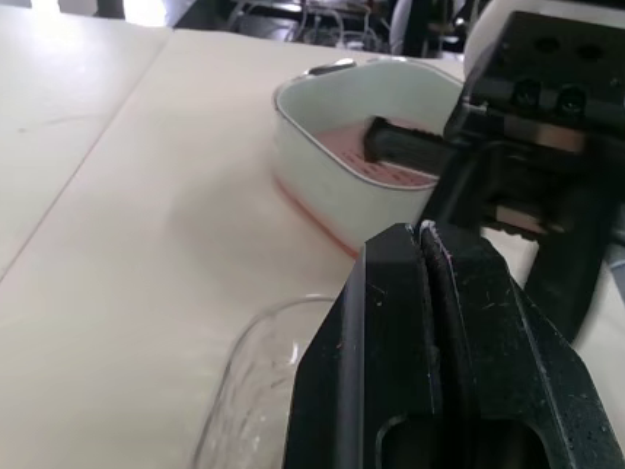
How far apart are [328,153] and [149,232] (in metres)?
0.14

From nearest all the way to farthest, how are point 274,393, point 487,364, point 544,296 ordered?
1. point 487,364
2. point 544,296
3. point 274,393

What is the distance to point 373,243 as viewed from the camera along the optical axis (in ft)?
0.26

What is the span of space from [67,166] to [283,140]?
0.568ft

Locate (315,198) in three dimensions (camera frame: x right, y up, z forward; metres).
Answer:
(0.002, 0.023, 0.374)

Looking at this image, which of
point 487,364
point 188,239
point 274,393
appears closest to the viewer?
point 487,364

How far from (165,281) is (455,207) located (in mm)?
267

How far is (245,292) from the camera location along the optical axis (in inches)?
13.90

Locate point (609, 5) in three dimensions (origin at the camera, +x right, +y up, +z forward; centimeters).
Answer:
(6.3, 4.9, 11.3)

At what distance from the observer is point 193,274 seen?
363mm

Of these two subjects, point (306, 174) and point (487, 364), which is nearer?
point (487, 364)

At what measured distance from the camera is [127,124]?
1.599 ft

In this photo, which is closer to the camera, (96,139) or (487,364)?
(487,364)

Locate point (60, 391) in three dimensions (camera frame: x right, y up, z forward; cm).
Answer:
(-12.5, -7.7, 30.1)

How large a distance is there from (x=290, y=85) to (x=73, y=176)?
0.567 feet

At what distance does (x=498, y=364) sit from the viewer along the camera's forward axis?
2.35 inches

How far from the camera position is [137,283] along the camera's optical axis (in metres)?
0.36

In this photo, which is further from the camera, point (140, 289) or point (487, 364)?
point (140, 289)

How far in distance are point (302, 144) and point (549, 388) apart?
12.19 inches

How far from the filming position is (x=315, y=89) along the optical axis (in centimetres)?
42.7

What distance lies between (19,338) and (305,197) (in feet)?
0.60

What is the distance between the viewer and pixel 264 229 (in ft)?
1.30

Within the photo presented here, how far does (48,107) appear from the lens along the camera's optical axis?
49.7 cm
